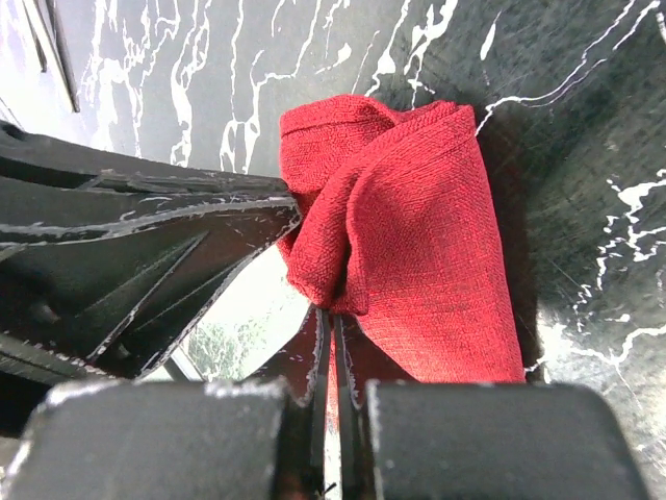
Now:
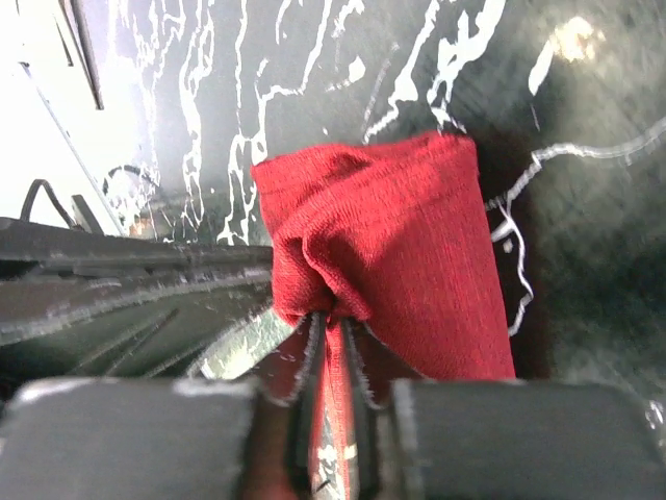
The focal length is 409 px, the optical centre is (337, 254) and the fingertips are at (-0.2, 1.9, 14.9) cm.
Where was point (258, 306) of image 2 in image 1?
[274, 234]
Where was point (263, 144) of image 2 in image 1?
[256, 124]
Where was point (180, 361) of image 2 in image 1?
[204, 289]
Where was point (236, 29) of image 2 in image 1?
[233, 26]
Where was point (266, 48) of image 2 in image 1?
[262, 41]
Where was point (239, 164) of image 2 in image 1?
[231, 146]
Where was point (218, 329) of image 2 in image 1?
[239, 255]
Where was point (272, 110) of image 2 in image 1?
[265, 94]
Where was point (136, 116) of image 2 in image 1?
[120, 113]
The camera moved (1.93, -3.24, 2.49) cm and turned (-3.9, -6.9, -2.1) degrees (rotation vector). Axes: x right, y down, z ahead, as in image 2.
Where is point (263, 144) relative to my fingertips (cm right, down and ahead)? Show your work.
In image 1: (256, 124)
Lens distortion: small
Corrected for the turn = (256, 124) rotated by (3.9, 6.9, 2.1) degrees = (310, 93)
Parallax in y = 93 - 144 = -51 px
Pixels from centre = 93 - 254 = -161 px
Depth = (focal length * move down - pixels from centre * move ahead) / parallax = (409 * (-3.24) - (-161) * 2.49) / (-51) = (-1325.16 - (-400.89)) / (-51) = -924.27 / (-51) = 18.1 cm
Right of the camera = (x - centre x) * depth / focal length = (263 - 337) * 18.1 / 409 = -3.3 cm
Down from the camera = (y - centre y) * depth / focal length = (144 - 254) * 18.1 / 409 = -4.9 cm
From the fingertips = (right, down, depth) - fingertips = (-3.3, -4.9, 18.1) - (-0.2, 1.9, 14.9) = (-3.1, -6.8, 3.2) cm
If I closed now, would that point be between the fingertips? no
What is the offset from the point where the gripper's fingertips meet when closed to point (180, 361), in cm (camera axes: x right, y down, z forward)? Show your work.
In image 1: (204, 289)
Lens distortion: small
Corrected for the turn = (204, 289) rotated by (3.9, 6.9, 2.1) degrees = (256, 257)
Parallax in y = 257 - 361 = -104 px
Pixels from centre = 257 - 254 = 3 px
Depth = (focal length * move down - pixels from centre * move ahead) / parallax = (409 * (-3.24) - 3 * 2.49) / (-104) = (-1325.16 - 7.47) / (-104) = -1332.63 / (-104) = 12.8 cm
Right of the camera = (x - centre x) * depth / focal length = (180 - 337) * 12.8 / 409 = -4.9 cm
Down from the camera = (y - centre y) * depth / focal length = (361 - 254) * 12.8 / 409 = 3.3 cm
From the fingertips = (right, down, depth) - fingertips = (-4.9, 3.3, 12.8) - (-0.2, 1.9, 14.9) = (-4.7, 1.4, -2.1) cm
If I closed now, would that point be between the fingertips? maybe
